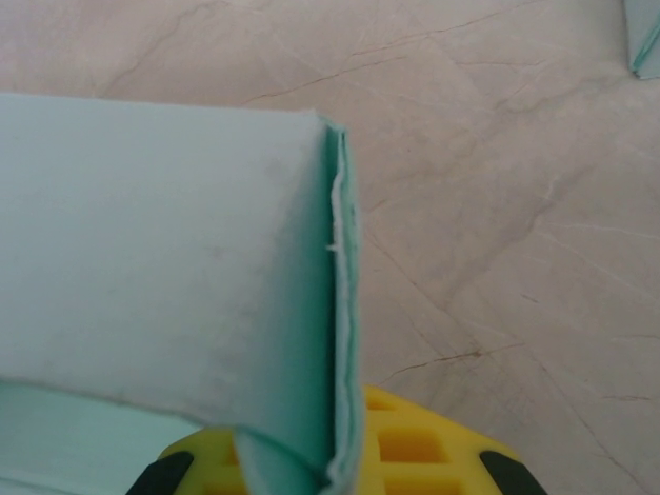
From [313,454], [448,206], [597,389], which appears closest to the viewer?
[313,454]

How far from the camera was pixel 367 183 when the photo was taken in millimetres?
147

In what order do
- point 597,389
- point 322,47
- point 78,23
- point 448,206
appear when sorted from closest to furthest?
point 597,389 < point 448,206 < point 322,47 < point 78,23

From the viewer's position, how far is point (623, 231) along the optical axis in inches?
4.88

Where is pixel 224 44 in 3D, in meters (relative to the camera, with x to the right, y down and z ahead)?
(-0.046, -0.088, 0.179)

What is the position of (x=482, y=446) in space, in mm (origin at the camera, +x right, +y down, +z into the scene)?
(24, 31, 64)

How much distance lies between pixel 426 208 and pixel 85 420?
0.134 m

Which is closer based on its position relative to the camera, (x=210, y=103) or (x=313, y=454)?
(x=313, y=454)

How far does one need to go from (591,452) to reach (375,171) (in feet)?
0.349

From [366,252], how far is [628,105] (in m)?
0.096

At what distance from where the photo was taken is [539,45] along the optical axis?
0.144 m

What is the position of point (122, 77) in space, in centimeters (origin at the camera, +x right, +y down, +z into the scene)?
(-9.6, -7.8, 18.9)

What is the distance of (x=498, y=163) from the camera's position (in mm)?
138

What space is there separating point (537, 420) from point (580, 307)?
0.117ft

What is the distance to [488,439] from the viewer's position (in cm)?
6.6

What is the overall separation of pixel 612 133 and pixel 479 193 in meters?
0.045

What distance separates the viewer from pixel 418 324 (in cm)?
13.2

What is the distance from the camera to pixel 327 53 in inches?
6.49

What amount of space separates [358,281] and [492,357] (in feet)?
0.154

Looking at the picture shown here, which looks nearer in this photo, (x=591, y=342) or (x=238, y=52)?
(x=591, y=342)

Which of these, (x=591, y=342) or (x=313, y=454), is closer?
(x=313, y=454)

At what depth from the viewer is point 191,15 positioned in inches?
7.41

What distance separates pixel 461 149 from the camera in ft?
0.466
